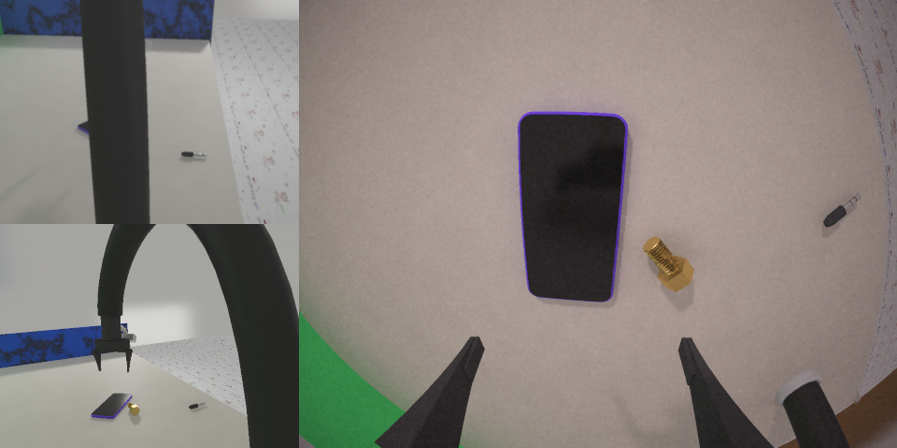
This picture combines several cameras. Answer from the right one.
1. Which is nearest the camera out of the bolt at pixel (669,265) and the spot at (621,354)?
The bolt at pixel (669,265)
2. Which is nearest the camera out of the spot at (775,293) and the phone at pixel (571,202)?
The phone at pixel (571,202)
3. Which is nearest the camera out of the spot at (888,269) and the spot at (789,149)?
The spot at (789,149)
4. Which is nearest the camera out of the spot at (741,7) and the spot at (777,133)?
The spot at (741,7)
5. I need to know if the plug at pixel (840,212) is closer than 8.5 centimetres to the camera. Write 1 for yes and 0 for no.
0
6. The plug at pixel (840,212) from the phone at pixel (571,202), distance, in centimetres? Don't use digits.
Twenty-five centimetres
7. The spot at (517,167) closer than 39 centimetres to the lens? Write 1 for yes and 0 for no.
1
